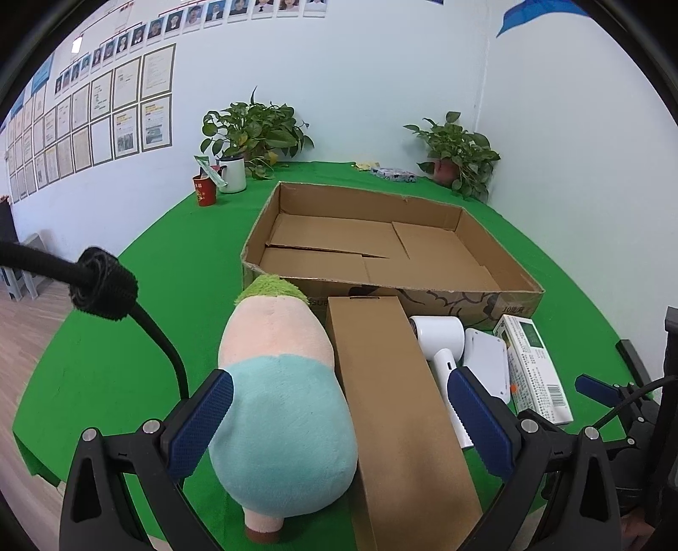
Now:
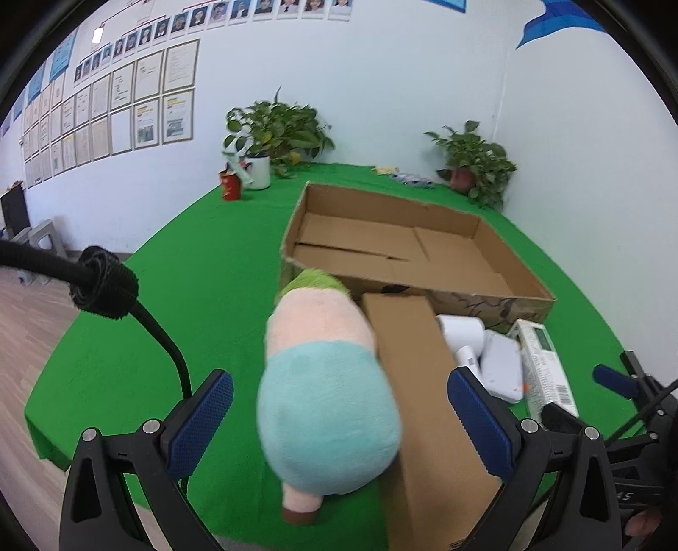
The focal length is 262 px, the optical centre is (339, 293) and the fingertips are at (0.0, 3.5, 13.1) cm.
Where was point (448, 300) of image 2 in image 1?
[424, 299]
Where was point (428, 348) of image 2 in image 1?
[400, 354]
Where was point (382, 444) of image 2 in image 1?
[329, 472]
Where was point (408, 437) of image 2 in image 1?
[368, 459]
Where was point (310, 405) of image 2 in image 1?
[246, 429]
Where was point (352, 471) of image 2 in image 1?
[296, 499]
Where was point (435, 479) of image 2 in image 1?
[400, 502]
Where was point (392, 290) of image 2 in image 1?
[359, 292]
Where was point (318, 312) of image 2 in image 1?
[266, 323]
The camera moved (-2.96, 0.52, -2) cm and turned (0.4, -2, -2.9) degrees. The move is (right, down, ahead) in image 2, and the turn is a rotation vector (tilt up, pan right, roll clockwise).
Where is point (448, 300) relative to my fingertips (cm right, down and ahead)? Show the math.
Match in image 1: (424, 299)
Lens distortion: too large to triangulate
Estimated depth ≈ 31.0 cm
Right of the camera ≈ 13.8 cm
Down from the camera ≈ 0.9 cm
From the fingertips = (right, down, depth) - fingertips = (13.8, 0.9, 31.0) - (0.0, 3.5, 13.1) = (13.8, -2.6, 17.9) cm
Between the fingers? no
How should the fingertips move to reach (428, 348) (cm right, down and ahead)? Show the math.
Match in image 1: (400, 354)
Lens distortion: too large to triangulate
Estimated depth ≈ 23.6 cm
Right of the camera ≈ 8.5 cm
Down from the camera ≈ 5.2 cm
From the fingertips = (right, down, depth) - fingertips = (8.5, 5.2, 23.6) - (0.0, 3.5, 13.1) = (8.5, 1.7, 10.5) cm
Between the fingers? no
